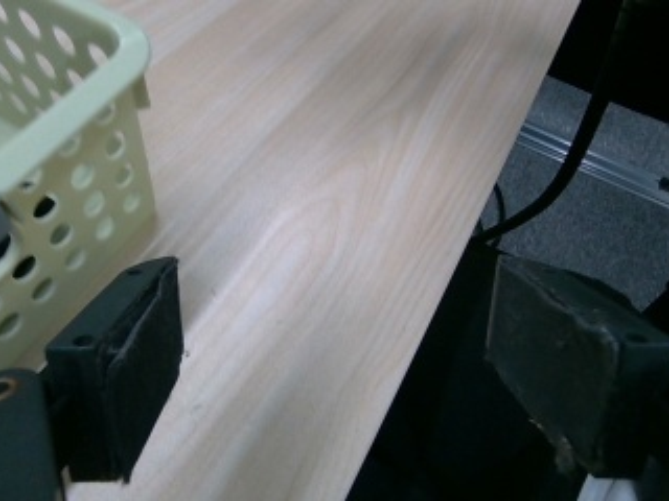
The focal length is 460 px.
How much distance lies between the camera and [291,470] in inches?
5.96

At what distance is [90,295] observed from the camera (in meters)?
0.17

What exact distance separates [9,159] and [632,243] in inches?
51.08

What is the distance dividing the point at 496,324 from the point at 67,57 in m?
0.16

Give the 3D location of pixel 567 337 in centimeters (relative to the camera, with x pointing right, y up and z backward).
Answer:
(3.7, -1.4, -7.6)

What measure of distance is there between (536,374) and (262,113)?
0.19 meters

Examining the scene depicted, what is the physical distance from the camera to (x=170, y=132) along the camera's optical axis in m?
0.22

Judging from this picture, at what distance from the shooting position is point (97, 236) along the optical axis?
15.9cm

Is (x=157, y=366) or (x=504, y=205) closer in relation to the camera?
(x=157, y=366)

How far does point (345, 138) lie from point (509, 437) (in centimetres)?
20.9

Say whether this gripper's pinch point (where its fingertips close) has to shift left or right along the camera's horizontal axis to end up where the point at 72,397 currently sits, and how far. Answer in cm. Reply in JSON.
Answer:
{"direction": "left", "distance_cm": 3.7}

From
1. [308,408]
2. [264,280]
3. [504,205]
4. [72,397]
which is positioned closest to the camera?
[72,397]

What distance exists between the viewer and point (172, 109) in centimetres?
22.8

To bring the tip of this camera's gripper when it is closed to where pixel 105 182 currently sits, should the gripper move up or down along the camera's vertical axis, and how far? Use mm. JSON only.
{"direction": "up", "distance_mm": 30}

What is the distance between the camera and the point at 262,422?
0.516 ft

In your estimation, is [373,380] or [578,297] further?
[373,380]

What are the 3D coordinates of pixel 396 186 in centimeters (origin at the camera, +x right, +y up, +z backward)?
(3.0, 3.1, -22.6)

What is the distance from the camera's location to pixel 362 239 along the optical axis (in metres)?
0.21

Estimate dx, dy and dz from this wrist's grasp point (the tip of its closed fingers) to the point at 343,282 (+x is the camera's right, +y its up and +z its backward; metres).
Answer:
(0.002, -0.006, -0.078)

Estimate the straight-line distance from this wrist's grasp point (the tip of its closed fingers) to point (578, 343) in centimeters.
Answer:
5.5

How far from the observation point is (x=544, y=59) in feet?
1.00

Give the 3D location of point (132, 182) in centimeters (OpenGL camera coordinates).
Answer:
(-7.4, 2.5, -16.2)

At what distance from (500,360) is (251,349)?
0.10 m

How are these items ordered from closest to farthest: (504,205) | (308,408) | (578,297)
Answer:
1. (578,297)
2. (308,408)
3. (504,205)

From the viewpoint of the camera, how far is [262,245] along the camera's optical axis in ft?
0.64

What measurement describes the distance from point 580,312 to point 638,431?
0.060 feet

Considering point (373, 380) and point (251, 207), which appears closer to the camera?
point (373, 380)
